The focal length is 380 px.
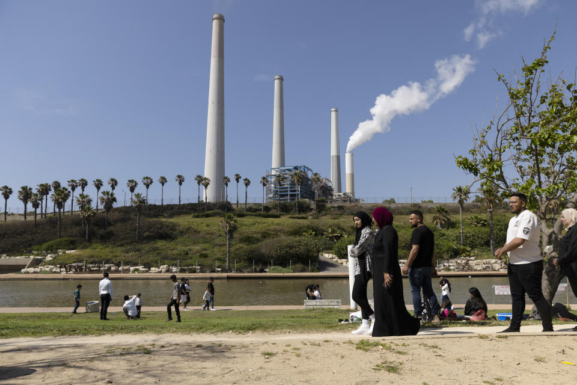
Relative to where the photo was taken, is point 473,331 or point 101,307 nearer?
point 473,331

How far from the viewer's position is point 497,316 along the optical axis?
33.9 ft

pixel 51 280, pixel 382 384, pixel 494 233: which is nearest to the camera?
pixel 382 384

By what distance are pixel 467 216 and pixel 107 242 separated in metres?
63.8

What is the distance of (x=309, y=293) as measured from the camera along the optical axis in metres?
17.1

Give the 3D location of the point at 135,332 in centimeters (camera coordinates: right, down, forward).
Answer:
(-325, 297, 802)

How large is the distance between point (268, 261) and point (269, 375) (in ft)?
144

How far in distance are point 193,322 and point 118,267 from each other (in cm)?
4210

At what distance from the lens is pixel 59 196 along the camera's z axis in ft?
214

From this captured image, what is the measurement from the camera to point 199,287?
99.3 feet

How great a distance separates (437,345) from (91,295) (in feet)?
86.2

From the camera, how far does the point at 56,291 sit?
2841cm

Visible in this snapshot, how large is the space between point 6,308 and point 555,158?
78.1 feet

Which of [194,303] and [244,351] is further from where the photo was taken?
[194,303]

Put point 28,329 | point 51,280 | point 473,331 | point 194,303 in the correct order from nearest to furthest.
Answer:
point 473,331, point 28,329, point 194,303, point 51,280

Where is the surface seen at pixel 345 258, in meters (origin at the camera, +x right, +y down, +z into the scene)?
(7.47, 8.56, 49.12)

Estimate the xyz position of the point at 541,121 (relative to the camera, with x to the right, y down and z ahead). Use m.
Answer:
(7.29, -2.03, 10.86)

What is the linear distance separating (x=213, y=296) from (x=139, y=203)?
172ft

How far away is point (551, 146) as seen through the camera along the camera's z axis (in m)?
10.3

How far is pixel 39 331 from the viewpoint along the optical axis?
8.64 m

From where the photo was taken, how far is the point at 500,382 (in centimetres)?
408

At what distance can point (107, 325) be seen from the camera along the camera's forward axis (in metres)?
9.88

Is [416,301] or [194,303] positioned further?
[194,303]
